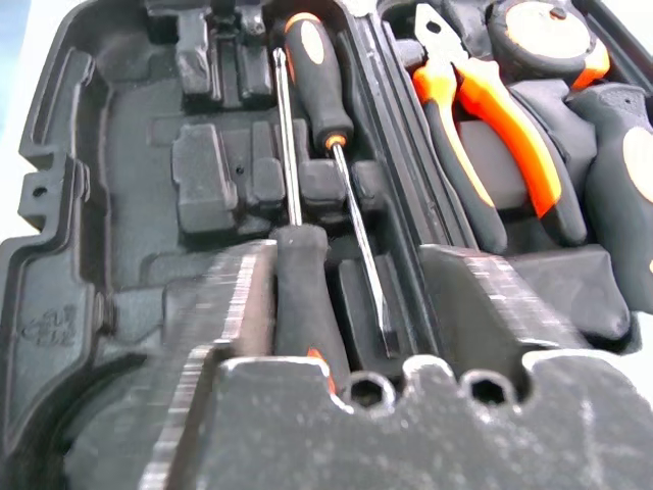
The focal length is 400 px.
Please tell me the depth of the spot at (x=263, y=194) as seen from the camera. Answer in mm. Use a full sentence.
From where the picture was taken, the spot at (x=263, y=194) is about 153 mm away.
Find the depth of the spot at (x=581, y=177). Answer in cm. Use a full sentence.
Measured from the camera, the spot at (x=581, y=177) is 17.1 cm away.
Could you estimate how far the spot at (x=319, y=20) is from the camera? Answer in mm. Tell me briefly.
The spot at (x=319, y=20) sits 212 mm from the camera.
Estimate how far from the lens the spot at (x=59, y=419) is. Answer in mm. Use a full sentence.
In camera coordinates, the spot at (x=59, y=419) has a depth of 118 mm.
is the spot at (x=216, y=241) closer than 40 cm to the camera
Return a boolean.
True
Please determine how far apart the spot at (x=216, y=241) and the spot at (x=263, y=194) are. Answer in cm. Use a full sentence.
The actual distance between the spot at (x=216, y=241) and the spot at (x=263, y=194) is close to 2.6 cm.
